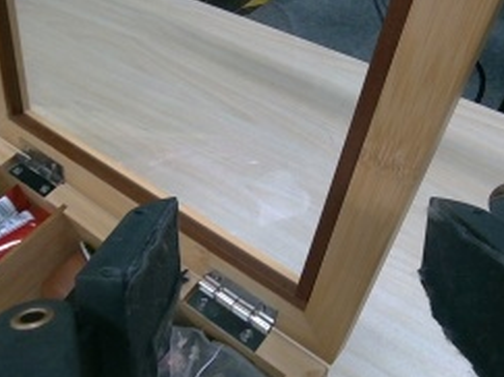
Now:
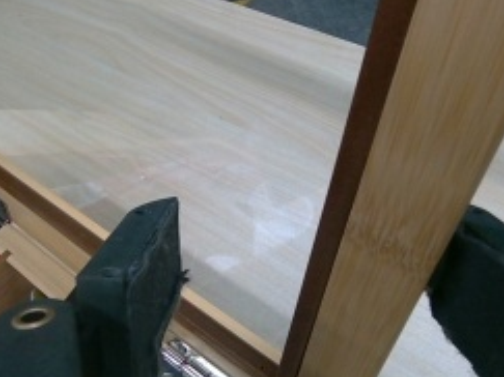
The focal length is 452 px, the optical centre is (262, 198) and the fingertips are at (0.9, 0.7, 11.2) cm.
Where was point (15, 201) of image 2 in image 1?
[72, 164]
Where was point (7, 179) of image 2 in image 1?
[66, 145]
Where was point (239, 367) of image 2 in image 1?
[266, 287]
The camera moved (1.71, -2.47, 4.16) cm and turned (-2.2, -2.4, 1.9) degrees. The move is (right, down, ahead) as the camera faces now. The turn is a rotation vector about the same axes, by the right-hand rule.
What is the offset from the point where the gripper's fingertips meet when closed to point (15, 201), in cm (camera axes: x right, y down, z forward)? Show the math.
Same point in image 1: (72, 164)
Lens distortion: small
Corrected for the turn = (72, 164) rotated by (2.2, 2.4, -1.9) degrees = (92, 153)
Parallax in x = 92 − 15 = 77 px
Pixels from centre = 92 − 262 = -170 px
Depth = (focal length × move right − pixels from centre × move ahead) / parallax = (452 × 1.71 − (-170) × 4.16) / 77 = (772.92 − (-707.2)) / 77 = 1480.12 / 77 = 19.2 cm
Right of the camera = (x − centre x) × depth / focal length = (15 − 262) × 19.2 / 452 = -10.5 cm
Down from the camera = (y − centre y) × depth / focal length = (201 − 198) × 19.2 / 452 = 0.1 cm
From the fingertips = (right, down, depth) − fingertips = (-10.5, 0.1, 19.2) − (0.9, 0.7, 11.2) = (-11.4, -0.6, 8.0) cm
Between the fingers? no
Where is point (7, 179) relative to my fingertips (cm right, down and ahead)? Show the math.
Same point in image 1: (66, 145)
Lens distortion: small
Corrected for the turn = (66, 145) rotated by (2.2, 2.4, -1.9) degrees = (85, 135)
Parallax in x = 85 − 7 = 78 px
Pixels from centre = 85 − 262 = -177 px
Depth = (focal length × move right − pixels from centre × move ahead) / parallax = (452 × 1.71 − (-177) × 4.16) / 78 = (772.92 − (-736.32)) / 78 = 1509.24 / 78 = 19.3 cm
Right of the camera = (x − centre x) × depth / focal length = (7 − 262) × 19.3 / 452 = -10.9 cm
Down from the camera = (y − centre y) × depth / focal length = (179 − 198) × 19.3 / 452 = -0.8 cm
From the fingertips = (right, down, depth) − fingertips = (-10.9, -0.8, 19.3) − (0.9, 0.7, 11.2) = (-11.8, -1.5, 8.1) cm
Between the fingers? no
